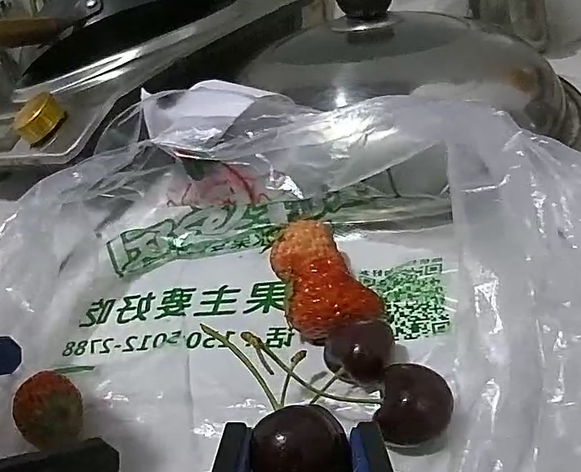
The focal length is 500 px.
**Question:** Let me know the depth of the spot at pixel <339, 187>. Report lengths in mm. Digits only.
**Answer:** 244

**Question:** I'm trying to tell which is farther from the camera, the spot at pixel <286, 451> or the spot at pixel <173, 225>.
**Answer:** spot at pixel <173, 225>

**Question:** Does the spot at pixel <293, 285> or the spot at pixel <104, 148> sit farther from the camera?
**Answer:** spot at pixel <104, 148>

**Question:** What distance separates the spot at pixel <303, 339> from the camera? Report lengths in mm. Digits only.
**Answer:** 215

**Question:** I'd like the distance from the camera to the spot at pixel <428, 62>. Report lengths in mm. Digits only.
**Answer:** 301

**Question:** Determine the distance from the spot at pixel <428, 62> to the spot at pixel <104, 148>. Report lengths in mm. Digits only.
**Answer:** 202

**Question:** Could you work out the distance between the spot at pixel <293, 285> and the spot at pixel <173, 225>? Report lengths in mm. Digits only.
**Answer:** 112

